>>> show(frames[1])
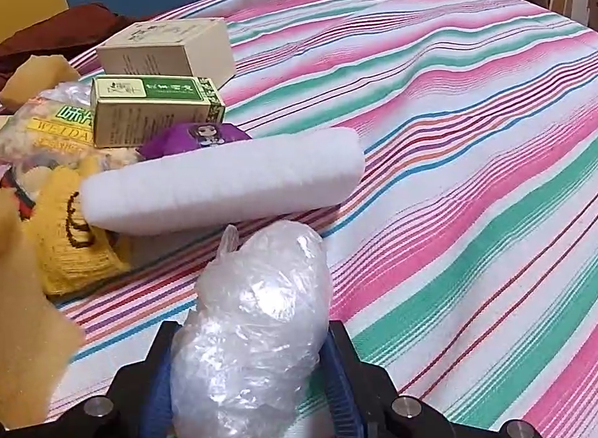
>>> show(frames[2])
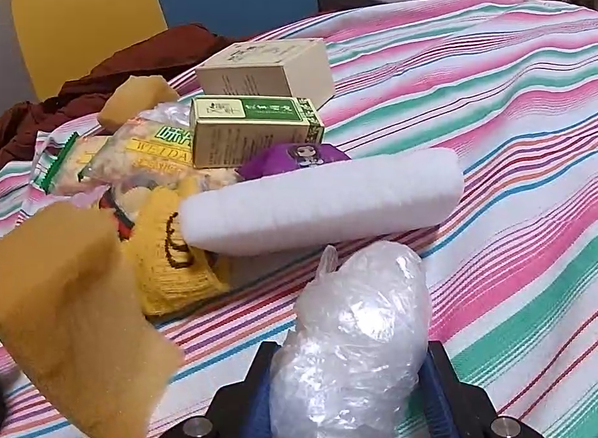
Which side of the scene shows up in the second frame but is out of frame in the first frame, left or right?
Left

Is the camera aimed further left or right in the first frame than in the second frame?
Right

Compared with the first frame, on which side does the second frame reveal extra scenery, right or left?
Left

